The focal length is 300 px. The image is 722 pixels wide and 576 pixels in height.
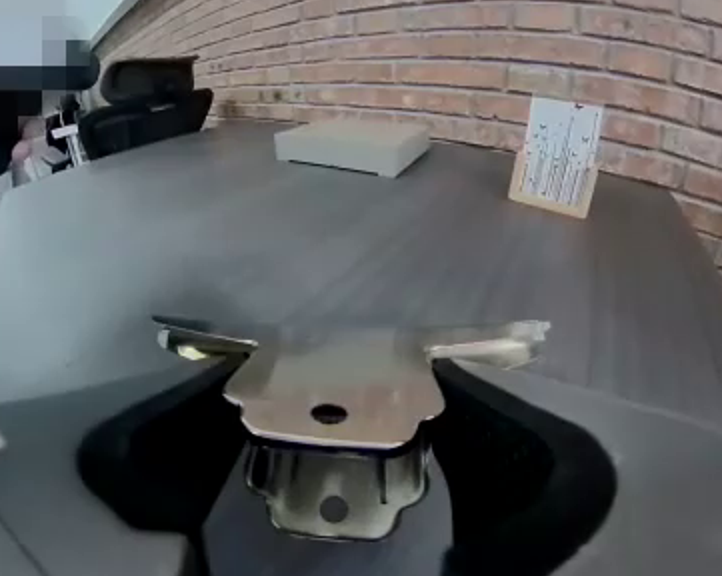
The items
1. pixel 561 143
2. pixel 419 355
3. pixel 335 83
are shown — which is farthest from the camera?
pixel 335 83

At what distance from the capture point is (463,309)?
22.4cm

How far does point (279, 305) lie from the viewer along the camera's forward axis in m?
0.227

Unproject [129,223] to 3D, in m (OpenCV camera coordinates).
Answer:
(-0.300, -0.072, 0.325)

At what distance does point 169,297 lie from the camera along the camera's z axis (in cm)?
22.7

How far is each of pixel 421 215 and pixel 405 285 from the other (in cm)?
12.6

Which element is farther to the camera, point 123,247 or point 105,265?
point 123,247

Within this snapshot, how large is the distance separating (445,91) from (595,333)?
0.557m

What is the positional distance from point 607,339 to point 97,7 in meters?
2.922

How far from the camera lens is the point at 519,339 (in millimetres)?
113

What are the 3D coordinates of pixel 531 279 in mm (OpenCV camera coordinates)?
(145, -3, 246)

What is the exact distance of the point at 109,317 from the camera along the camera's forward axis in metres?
0.203

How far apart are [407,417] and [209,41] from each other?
1.368 metres

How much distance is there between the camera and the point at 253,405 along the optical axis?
0.248 feet

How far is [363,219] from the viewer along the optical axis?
33.2 centimetres

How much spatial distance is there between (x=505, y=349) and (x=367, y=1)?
0.762 m

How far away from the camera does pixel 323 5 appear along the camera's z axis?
54.8 centimetres

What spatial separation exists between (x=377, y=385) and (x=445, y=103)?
0.646 m

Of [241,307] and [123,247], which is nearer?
[241,307]

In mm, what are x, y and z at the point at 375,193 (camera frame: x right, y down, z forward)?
(20, -126, 390)

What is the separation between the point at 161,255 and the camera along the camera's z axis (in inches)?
10.73

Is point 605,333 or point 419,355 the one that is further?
point 605,333

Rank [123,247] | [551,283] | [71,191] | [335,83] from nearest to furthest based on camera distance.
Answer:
[551,283] → [123,247] → [71,191] → [335,83]
